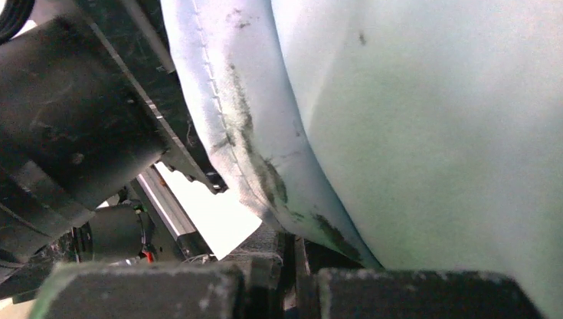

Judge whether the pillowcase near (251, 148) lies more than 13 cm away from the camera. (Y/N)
N
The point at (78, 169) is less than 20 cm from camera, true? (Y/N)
Y
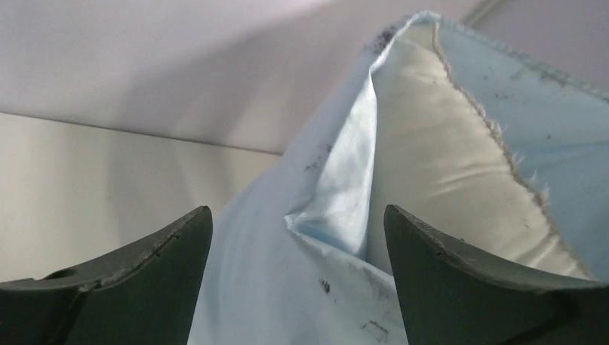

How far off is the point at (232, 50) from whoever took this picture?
around 66.7 cm
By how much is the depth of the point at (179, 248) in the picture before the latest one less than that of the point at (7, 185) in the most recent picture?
21.1 cm
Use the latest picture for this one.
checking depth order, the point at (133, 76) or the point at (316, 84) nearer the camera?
the point at (133, 76)
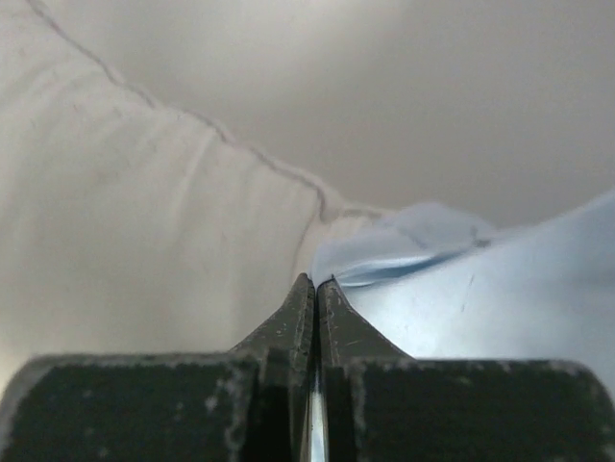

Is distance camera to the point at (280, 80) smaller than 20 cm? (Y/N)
N
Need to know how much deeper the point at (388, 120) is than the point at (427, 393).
around 32.8 cm
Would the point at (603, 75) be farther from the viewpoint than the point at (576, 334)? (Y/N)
Y
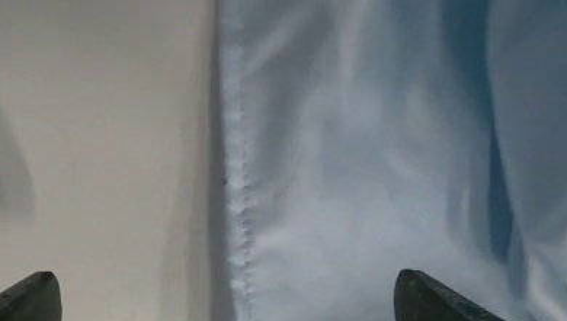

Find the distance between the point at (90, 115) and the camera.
around 15.1 cm
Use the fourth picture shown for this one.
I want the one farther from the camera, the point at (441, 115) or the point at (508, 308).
the point at (508, 308)
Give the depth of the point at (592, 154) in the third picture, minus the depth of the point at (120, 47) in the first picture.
23.6 cm
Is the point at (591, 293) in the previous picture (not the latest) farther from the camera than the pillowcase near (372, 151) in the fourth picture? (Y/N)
Y
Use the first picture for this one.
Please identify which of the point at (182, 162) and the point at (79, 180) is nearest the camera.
the point at (79, 180)
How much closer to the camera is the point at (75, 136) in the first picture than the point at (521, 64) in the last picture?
7.5 cm
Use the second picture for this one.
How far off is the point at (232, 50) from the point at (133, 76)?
around 20.6 cm
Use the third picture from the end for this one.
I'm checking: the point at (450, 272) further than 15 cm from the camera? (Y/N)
N
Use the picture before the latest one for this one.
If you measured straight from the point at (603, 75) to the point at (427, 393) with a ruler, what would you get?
around 39.5 cm
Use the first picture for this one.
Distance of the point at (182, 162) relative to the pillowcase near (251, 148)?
around 4.6 cm
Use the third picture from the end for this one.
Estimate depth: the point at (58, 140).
around 65.4 cm
